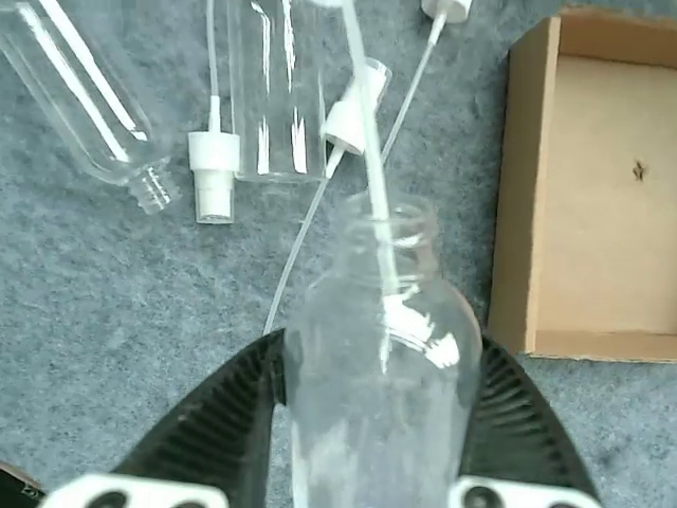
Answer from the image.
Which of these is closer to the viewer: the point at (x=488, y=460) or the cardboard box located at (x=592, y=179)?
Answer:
the point at (x=488, y=460)
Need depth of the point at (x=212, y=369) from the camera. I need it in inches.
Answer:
~9.7 inches
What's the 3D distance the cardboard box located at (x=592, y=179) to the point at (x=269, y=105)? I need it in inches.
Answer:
~7.1 inches
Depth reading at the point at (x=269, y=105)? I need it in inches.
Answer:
~9.4 inches
